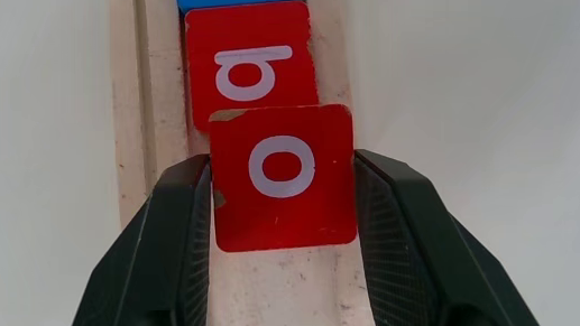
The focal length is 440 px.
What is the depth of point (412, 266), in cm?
6.5
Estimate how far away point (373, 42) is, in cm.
12.1
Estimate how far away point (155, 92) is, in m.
0.112
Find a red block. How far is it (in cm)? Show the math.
Location: (282, 159)
Edge pixels: (280, 108), (287, 247)
Apparent size = sqrt((287 - 280)^2 + (247 - 108)^2) = 139 px
Physical size: about 3.0 cm
Depth = focal length * physical size / apparent size = 440 * 3.0 / 139 = 9.5 cm
